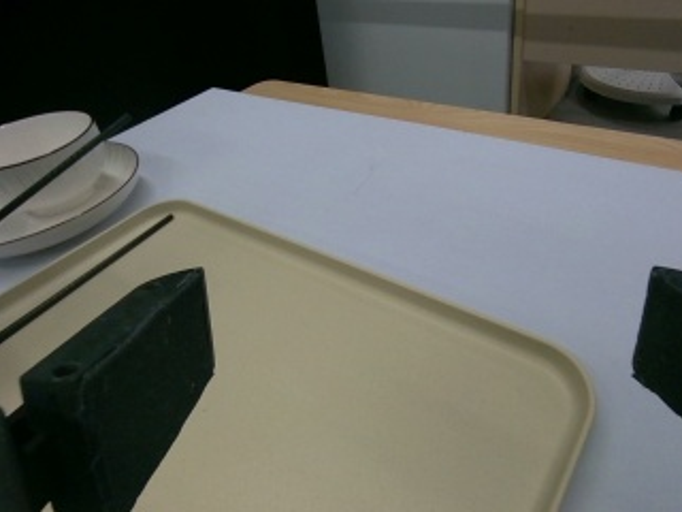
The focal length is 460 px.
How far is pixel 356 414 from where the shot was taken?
23.2 centimetres

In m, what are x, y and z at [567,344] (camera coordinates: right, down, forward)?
(0.124, 0.048, 0.242)

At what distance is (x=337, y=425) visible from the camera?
0.229 m

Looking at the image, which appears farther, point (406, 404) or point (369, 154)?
point (369, 154)

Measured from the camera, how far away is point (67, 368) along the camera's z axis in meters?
0.064

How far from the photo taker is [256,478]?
21.7cm

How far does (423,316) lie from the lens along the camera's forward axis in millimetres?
272

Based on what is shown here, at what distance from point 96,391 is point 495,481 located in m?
0.183

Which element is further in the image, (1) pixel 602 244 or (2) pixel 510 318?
(1) pixel 602 244

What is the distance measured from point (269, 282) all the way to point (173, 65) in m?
0.998

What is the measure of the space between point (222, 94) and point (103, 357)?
638 millimetres

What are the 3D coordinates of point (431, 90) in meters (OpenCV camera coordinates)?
(0.306, -0.554, 1.530)

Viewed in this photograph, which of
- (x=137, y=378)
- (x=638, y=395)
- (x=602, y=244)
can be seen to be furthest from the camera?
(x=602, y=244)

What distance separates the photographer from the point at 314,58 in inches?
57.08

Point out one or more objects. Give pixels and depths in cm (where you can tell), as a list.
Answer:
- white bowl (26, 146): 45.9 cm
- black chopstick (37, 186)
- dark-rimmed white plate (94, 197)

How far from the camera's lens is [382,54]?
1546 millimetres

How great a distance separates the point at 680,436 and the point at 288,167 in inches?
14.43

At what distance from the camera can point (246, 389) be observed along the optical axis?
25.7cm
